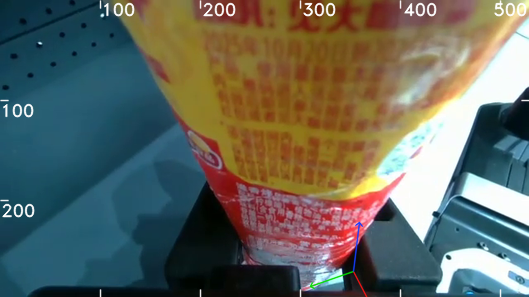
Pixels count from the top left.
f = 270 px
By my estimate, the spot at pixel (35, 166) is 240 mm from the camera.
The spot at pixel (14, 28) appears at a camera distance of 257 mm.
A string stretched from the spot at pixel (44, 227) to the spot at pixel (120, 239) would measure 61 mm.
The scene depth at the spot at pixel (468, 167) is 396 mm.
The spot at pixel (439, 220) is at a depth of 352 mm.
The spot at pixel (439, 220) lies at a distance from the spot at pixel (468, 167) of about 108 mm.
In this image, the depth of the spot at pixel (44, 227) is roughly 215 mm.
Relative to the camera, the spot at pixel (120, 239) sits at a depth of 217 mm.
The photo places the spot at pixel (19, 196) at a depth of 225 mm.
